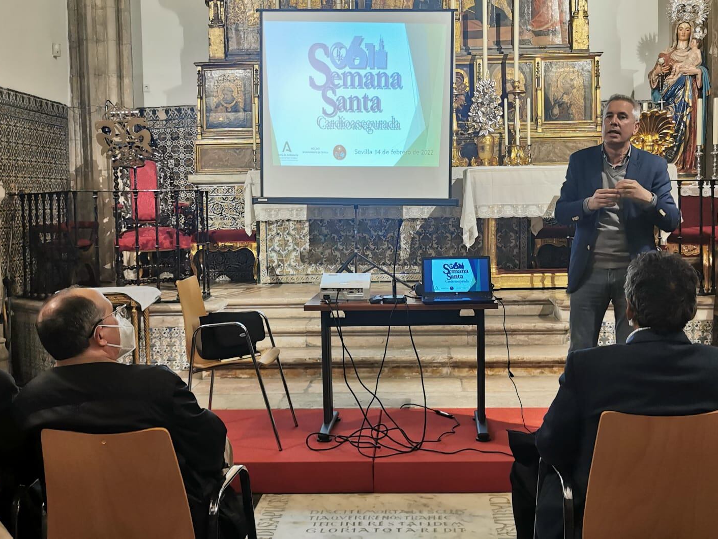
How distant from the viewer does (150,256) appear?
302 inches

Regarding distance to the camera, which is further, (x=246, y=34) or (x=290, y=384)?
(x=246, y=34)

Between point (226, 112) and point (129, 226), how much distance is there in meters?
1.51

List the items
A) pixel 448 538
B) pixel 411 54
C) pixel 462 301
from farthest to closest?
1. pixel 411 54
2. pixel 462 301
3. pixel 448 538

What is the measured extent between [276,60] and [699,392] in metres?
4.14

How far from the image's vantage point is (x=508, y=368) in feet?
16.6

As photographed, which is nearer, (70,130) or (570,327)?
(570,327)

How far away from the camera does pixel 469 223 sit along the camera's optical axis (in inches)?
234

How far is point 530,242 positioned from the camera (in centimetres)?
712

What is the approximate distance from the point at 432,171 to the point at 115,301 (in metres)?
2.35

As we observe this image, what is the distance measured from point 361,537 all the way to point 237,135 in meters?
5.59

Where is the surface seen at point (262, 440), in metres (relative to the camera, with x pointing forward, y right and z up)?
(3.77, -0.48, -0.86)

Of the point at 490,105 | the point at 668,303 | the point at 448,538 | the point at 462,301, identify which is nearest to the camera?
the point at 668,303

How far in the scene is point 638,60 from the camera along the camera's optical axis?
7936 millimetres

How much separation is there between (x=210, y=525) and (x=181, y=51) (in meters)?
7.30

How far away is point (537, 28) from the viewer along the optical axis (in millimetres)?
7430

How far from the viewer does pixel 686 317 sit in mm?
1815

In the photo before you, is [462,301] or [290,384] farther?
[290,384]

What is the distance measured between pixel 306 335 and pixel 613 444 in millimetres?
4097

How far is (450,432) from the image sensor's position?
12.4 feet

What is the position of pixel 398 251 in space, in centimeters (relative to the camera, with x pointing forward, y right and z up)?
(747, 40, 18)

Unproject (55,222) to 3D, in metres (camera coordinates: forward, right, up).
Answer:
(7.46, -2.97, 0.46)

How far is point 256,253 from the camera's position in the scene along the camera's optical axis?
7636mm
